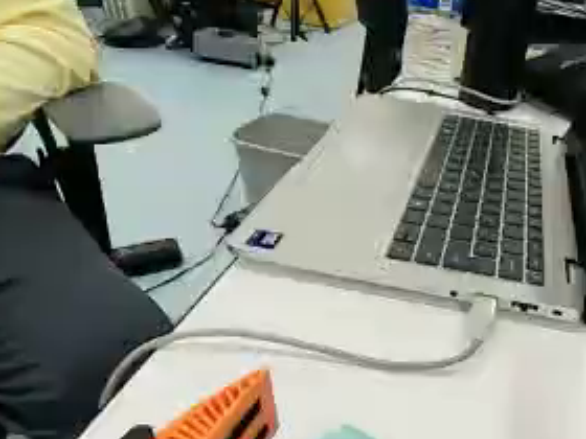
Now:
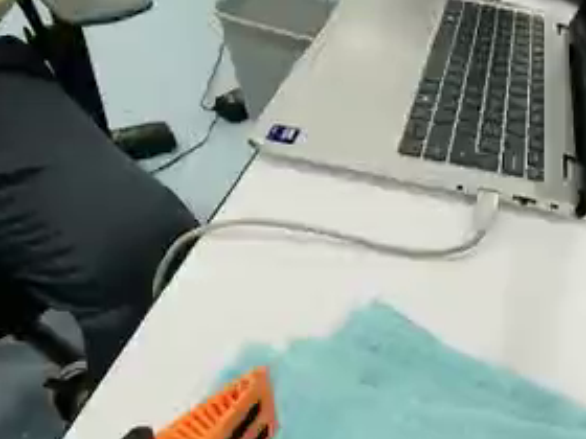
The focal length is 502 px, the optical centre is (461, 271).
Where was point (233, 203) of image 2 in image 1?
[203, 312]
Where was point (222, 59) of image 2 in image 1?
[236, 181]
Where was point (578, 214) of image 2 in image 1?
[584, 320]
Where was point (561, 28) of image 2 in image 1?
[557, 139]
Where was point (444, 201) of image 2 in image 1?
[436, 309]
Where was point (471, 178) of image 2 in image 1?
[466, 284]
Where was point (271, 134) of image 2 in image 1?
[251, 240]
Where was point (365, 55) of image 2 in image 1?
[359, 165]
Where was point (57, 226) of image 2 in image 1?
[27, 340]
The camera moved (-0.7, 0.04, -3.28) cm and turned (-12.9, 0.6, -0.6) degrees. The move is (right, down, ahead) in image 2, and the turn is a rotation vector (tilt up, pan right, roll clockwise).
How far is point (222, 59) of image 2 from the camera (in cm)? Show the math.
Same point in image 1: (236, 181)
Lens distortion: small
Without the rotation = (236, 181) rotated by (12.9, -0.6, 0.6) degrees = (215, 54)
Parallax in x = 215 - 222 = -7 px, too small to triangulate
Depth ≈ 174.1 cm
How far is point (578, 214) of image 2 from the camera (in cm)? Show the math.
Same point in image 1: (584, 320)
Lens distortion: small
Without the rotation = (584, 320) rotated by (12.9, -0.6, 0.6) degrees = (579, 208)
Parallax in y = 208 - 214 = -6 px, too small to triangulate
Depth ≈ 34.5 cm
